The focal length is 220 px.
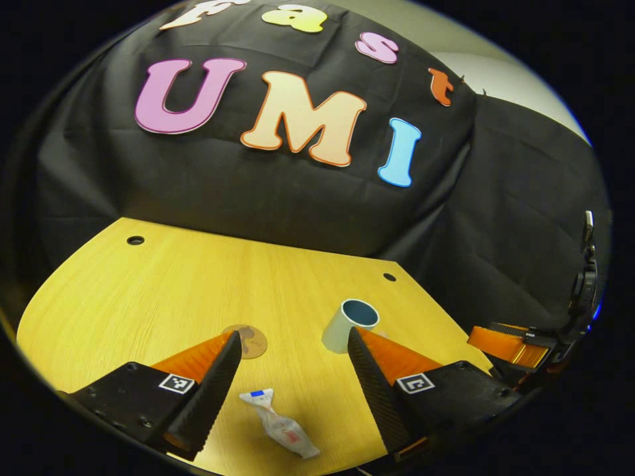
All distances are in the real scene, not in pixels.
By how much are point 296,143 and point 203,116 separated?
28.8cm

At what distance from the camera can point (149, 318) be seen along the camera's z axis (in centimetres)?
26.0

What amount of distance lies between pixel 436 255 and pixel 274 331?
2.844 ft

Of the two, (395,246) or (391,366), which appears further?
(395,246)

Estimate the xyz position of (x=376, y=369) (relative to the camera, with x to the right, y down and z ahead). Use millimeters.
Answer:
(33, 78, 88)

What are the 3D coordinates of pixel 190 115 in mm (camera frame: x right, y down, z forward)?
(-332, -387, 407)

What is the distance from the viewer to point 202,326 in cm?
30.8

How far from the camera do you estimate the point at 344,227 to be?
0.763 meters

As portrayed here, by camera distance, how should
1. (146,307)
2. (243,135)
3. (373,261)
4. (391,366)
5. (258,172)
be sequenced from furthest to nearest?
(373,261), (258,172), (243,135), (146,307), (391,366)

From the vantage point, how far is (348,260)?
78.5 cm

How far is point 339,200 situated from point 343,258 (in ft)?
0.808

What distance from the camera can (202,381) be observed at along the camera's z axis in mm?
66

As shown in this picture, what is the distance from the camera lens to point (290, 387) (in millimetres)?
254

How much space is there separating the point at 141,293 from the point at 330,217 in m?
0.614

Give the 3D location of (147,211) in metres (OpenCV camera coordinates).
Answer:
(-0.533, -0.104, 0.510)

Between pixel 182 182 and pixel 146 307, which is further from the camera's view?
pixel 182 182

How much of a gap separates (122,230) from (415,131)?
1.076 metres

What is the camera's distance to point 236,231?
0.648m

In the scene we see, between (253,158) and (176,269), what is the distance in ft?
1.307

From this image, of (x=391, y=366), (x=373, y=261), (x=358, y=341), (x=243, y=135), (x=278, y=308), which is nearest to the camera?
(x=391, y=366)

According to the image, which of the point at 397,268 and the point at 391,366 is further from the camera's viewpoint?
the point at 397,268

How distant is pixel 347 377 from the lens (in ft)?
0.983

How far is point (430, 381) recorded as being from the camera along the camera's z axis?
0.063 meters
